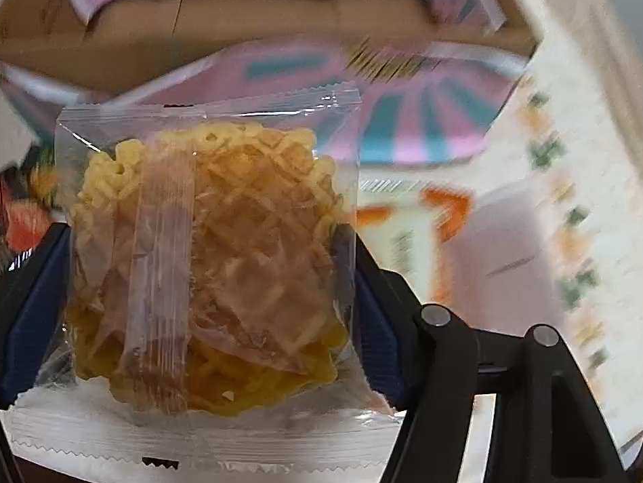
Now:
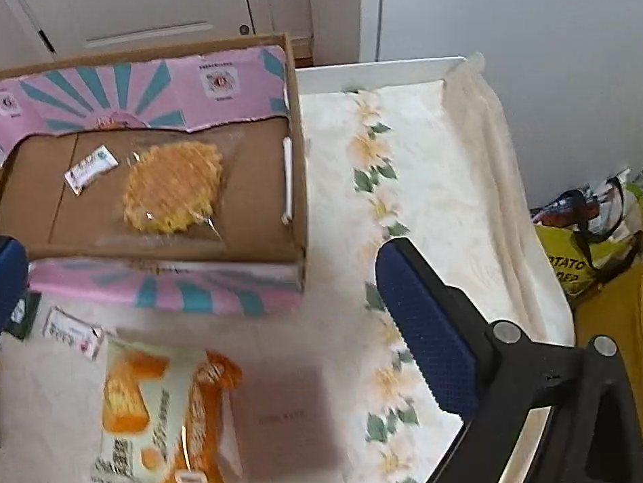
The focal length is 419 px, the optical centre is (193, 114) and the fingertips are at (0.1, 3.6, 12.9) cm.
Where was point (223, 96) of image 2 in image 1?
out of view
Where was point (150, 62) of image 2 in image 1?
out of view
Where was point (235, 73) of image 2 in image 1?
out of view
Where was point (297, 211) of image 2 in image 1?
[510, 18]
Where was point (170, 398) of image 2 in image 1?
[411, 237]
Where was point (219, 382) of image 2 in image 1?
[449, 219]
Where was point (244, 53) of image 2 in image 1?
out of view
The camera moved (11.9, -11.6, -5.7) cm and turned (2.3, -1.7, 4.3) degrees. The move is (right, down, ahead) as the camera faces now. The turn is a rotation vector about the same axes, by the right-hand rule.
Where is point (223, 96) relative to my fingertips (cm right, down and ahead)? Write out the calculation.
In image 1: out of view, so can't triangulate
Depth ~ 36.9 cm
Right of the camera = (x - centre x) * depth / focal length = (223 - 193) * 36.9 / 419 = 2.6 cm
Down from the camera = (y - centre y) * depth / focal length = (96 - 114) * 36.9 / 419 = -1.6 cm
From the fingertips = (right, down, depth) - fingertips = (2.6, -1.6, 36.9) - (0.1, 3.6, 12.9) = (2.5, -5.2, 24.0) cm
Is that point where the fingertips would close? no
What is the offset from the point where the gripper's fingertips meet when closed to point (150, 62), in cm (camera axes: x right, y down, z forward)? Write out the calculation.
In image 1: out of view, so can't triangulate
Depth ~ 35.3 cm
Right of the camera = (x - centre x) * depth / focal length = (150 - 193) * 35.3 / 419 = -3.6 cm
Down from the camera = (y - centre y) * depth / focal length = (62 - 114) * 35.3 / 419 = -4.4 cm
From the fingertips = (right, down, depth) - fingertips = (-3.6, -4.4, 35.3) - (0.1, 3.6, 12.9) = (-3.7, -8.0, 22.4) cm
Is that point where the fingertips would close? no
